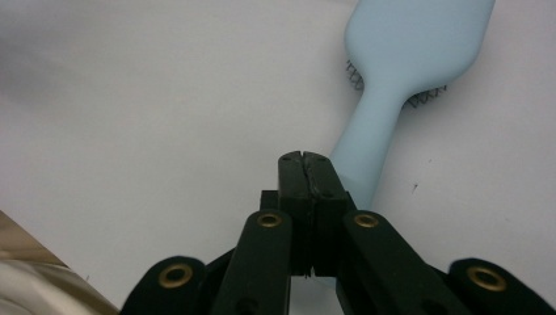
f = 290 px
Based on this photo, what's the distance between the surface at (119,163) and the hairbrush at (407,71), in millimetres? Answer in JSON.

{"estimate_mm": 170}

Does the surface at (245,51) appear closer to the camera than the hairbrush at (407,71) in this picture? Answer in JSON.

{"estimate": false}

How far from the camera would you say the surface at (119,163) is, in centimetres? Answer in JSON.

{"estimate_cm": 17.2}

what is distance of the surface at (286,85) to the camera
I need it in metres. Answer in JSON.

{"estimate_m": 0.191}

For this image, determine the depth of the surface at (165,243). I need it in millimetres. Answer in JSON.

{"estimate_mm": 144}

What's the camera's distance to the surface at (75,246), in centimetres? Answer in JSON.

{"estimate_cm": 14.7}

